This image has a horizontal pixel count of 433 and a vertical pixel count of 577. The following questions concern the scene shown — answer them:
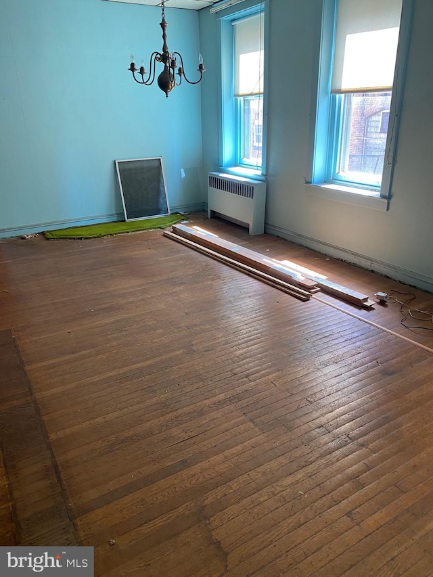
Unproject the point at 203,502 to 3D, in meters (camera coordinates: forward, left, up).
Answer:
(1.98, 0.06, -0.99)

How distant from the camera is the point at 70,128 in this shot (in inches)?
236

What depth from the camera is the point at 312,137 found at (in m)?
4.97

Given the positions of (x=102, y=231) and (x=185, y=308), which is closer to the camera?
(x=185, y=308)

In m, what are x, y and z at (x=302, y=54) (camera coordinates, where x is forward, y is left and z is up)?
(4.87, -0.97, 2.66)

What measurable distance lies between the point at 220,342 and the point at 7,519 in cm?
180

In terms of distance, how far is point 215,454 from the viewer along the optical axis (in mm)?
2242

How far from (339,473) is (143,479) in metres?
0.96

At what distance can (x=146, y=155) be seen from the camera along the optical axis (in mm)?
6715

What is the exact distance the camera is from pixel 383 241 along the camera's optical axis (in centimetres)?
441

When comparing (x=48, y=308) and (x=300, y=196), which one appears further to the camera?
(x=300, y=196)

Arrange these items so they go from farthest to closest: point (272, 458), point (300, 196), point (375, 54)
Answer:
point (300, 196), point (375, 54), point (272, 458)

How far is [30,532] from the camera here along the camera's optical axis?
6.00 ft

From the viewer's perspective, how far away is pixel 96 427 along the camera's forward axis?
2.43 m

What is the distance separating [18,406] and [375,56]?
4.32 meters

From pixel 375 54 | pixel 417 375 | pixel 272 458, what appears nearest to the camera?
pixel 272 458

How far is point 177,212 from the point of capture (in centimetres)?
721

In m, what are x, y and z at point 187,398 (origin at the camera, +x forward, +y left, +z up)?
(2.67, 0.18, -0.68)

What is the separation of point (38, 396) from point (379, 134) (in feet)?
12.8

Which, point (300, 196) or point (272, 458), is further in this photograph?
point (300, 196)

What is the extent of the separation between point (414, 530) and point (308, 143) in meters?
4.24

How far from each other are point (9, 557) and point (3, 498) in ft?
1.07

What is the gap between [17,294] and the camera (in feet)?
13.7
